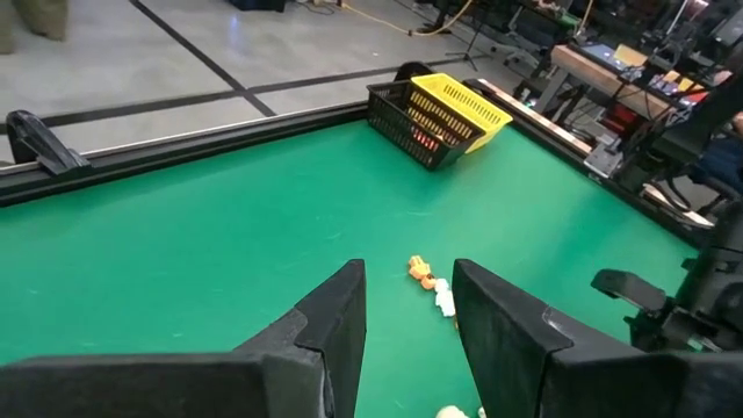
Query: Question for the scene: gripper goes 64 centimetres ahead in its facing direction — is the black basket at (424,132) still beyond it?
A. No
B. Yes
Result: A. No
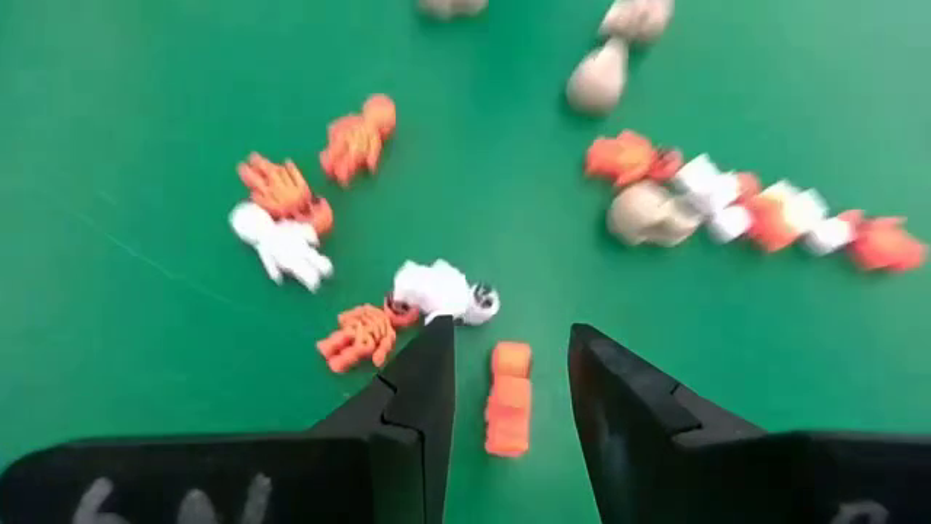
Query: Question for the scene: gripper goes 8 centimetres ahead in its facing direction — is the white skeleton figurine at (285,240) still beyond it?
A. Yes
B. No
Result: B. No
